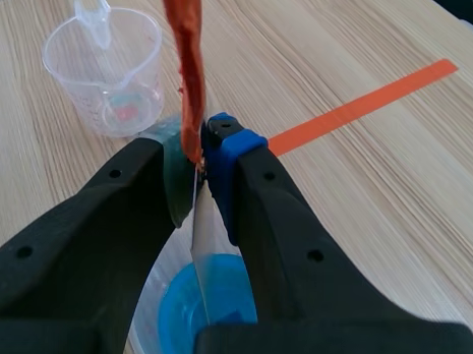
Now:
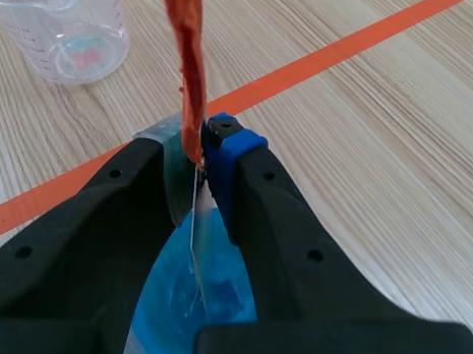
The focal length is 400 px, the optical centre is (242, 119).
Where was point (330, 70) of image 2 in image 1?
[332, 133]
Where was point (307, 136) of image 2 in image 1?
[308, 192]
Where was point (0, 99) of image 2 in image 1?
[56, 145]
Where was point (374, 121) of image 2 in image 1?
[367, 181]
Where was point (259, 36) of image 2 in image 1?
[274, 99]
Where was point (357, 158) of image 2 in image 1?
[349, 213]
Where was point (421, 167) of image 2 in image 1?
[403, 224]
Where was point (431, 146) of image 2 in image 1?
[414, 207]
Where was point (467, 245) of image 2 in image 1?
[436, 295]
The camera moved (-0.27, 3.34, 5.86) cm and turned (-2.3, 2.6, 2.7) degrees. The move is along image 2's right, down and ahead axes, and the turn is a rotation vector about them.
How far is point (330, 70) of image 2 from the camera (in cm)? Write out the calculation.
In image 1: (332, 133)
Lens distortion: small
With the camera's turn undone = (332, 133) rotated by (2.3, -2.6, -2.7) degrees = (313, 113)
Shift in y = 113 - 70 = 43 px
Pixels from centre = 113 - 119 = -6 px
Depth = (focal length × move down - pixels from centre × move ahead) / shift = (400 × 3.34 - (-6) × 5.86) / 43 = (1336 - (-35.16)) / 43 = 1371.16 / 43 = 31.9 cm
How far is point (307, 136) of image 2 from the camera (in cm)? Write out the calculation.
In image 1: (308, 192)
Lens distortion: small
With the camera's turn undone = (308, 192) rotated by (2.3, -2.6, -2.7) degrees = (292, 172)
Shift in y = 172 - 136 = 36 px
Pixels from centre = 172 - 119 = 53 px
Depth = (focal length × move down - pixels from centre × move ahead) / shift = (400 × 3.34 - 53 × 5.86) / 36 = (1336 - 310.58) / 36 = 1025.42 / 36 = 28.5 cm
